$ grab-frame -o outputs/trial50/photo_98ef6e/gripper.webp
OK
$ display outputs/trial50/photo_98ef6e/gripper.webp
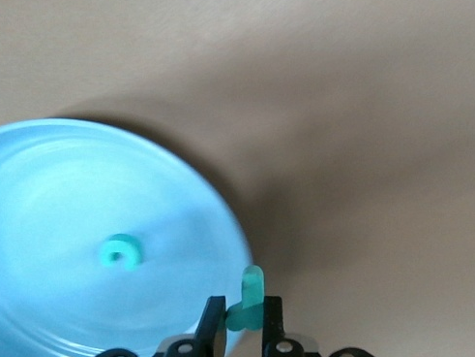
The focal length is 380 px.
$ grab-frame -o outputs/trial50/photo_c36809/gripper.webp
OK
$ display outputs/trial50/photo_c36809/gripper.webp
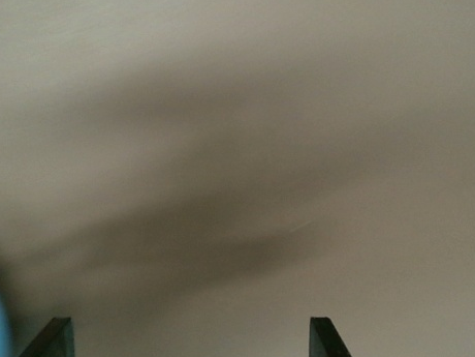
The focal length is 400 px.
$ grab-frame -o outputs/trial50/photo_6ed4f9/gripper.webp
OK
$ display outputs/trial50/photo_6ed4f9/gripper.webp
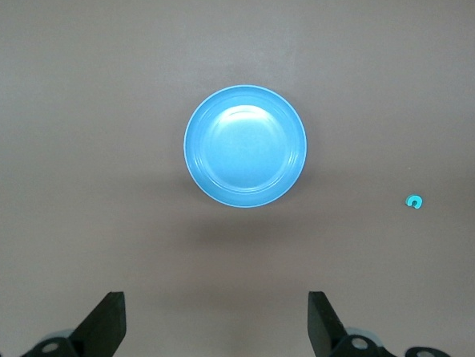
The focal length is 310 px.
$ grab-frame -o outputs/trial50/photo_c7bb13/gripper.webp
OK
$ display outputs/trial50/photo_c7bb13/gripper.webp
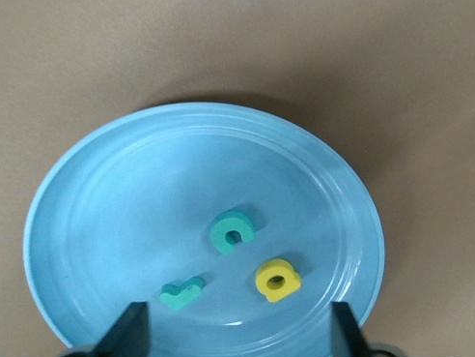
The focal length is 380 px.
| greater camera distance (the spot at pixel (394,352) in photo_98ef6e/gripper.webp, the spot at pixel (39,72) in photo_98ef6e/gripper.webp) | The spot at pixel (394,352) in photo_98ef6e/gripper.webp |
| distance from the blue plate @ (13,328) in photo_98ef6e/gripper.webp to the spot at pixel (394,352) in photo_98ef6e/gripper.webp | 27 cm |
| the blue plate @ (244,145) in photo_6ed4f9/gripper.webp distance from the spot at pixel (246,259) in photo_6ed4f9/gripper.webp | 21 cm |
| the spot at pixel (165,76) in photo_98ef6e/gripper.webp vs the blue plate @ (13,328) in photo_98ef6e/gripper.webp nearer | The spot at pixel (165,76) in photo_98ef6e/gripper.webp |
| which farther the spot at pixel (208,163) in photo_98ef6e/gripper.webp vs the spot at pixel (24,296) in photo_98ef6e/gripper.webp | The spot at pixel (24,296) in photo_98ef6e/gripper.webp |
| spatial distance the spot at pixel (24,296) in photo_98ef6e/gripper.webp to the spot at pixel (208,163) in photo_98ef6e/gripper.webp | 16 cm |
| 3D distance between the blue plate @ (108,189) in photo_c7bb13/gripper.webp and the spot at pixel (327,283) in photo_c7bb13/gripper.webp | 14 cm |
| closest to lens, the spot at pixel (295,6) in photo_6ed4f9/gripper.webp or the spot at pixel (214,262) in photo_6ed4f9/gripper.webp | The spot at pixel (295,6) in photo_6ed4f9/gripper.webp |
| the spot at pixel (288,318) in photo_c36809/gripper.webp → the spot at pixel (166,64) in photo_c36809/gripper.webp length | 19 cm |
